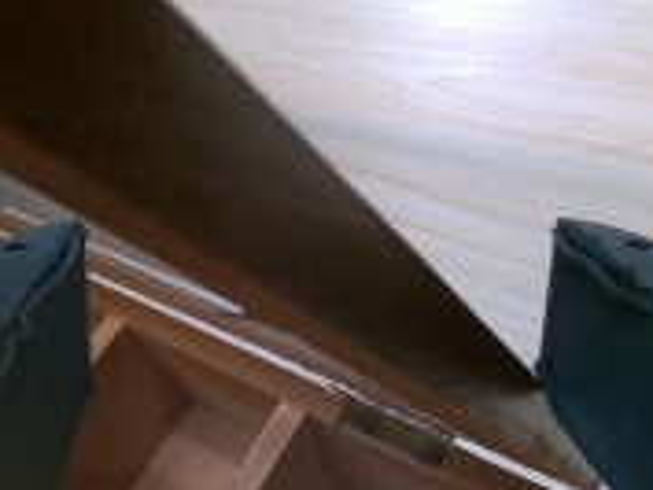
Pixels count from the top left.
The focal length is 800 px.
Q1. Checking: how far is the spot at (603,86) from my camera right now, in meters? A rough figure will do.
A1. 0.30 meters

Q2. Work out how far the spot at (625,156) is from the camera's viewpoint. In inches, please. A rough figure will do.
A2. 11 inches

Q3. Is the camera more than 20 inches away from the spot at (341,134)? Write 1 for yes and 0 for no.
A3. 0

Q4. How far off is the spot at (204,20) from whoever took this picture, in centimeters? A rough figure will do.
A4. 39 centimeters

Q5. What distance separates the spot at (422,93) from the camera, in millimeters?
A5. 320 millimeters

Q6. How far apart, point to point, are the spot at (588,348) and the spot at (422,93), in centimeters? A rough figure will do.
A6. 24 centimeters

